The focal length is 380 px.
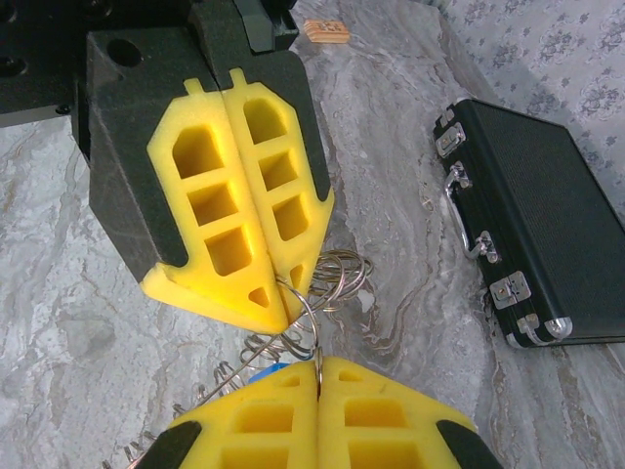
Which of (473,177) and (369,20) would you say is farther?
(369,20)

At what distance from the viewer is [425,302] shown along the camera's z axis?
0.373 m

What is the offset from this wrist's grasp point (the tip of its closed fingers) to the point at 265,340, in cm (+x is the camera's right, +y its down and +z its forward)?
(-3.9, 4.6, 20.1)

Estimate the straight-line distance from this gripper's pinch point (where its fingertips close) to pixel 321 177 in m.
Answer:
0.052

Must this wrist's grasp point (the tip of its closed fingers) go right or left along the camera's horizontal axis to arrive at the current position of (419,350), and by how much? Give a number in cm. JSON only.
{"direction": "right", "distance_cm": 9.4}

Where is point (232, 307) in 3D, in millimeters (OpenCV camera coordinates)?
(-19, 17, 90)

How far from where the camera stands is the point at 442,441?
5.8cm

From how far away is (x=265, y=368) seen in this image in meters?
0.284

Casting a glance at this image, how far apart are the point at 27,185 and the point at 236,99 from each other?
0.278 m

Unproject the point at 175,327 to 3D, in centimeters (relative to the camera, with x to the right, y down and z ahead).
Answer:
(-10.0, 6.7, 27.4)

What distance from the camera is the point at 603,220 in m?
0.446

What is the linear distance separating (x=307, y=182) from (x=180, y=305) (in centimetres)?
4.5

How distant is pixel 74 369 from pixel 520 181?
44.3 centimetres

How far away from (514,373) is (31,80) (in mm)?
423

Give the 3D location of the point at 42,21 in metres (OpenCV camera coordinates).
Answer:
(-0.052, -0.041, 0.073)

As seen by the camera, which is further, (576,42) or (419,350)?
(576,42)

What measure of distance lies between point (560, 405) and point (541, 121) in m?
0.357

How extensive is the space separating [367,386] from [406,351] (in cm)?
28.2

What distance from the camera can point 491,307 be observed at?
1.323 ft

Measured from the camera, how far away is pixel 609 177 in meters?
0.544

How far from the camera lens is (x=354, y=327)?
1.080 ft

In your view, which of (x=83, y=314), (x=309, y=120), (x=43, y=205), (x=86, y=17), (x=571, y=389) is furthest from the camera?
(x=571, y=389)

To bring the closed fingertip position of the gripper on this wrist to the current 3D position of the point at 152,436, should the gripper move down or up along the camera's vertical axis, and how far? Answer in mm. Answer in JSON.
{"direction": "down", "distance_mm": 91}

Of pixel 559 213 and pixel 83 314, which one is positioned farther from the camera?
pixel 559 213

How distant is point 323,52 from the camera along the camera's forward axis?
1.688 feet

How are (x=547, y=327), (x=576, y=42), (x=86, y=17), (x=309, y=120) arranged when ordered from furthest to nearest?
1. (x=576, y=42)
2. (x=547, y=327)
3. (x=309, y=120)
4. (x=86, y=17)

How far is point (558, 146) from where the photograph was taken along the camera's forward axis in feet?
1.623
